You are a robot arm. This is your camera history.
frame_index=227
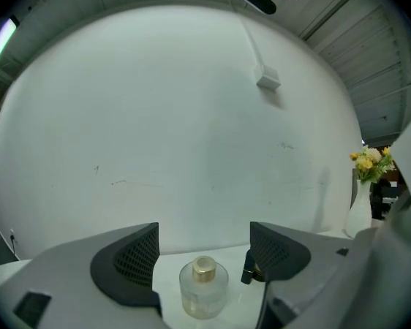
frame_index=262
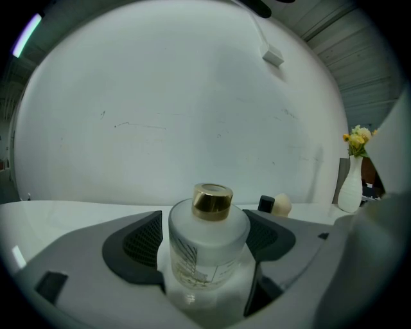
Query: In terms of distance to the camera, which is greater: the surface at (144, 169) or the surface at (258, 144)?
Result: surface at (258, 144)
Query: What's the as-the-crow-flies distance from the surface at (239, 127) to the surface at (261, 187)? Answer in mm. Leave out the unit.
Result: 182
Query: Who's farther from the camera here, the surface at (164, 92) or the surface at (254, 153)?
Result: surface at (254, 153)
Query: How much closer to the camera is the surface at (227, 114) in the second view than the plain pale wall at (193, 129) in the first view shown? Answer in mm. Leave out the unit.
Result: 55
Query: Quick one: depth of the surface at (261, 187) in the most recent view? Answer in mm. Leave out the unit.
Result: 260
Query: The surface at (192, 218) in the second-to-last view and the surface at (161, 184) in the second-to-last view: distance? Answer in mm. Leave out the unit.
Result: 115
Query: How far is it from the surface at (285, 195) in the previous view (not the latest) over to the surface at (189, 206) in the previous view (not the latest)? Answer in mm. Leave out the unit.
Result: 311
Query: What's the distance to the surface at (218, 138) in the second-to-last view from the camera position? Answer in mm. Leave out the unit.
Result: 288
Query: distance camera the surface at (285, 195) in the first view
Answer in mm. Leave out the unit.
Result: 311
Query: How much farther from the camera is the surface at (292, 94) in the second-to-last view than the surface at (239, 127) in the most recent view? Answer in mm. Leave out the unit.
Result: 139
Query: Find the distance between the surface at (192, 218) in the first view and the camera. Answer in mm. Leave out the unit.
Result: 258
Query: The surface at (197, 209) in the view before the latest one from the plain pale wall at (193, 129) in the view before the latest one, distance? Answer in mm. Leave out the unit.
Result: 206
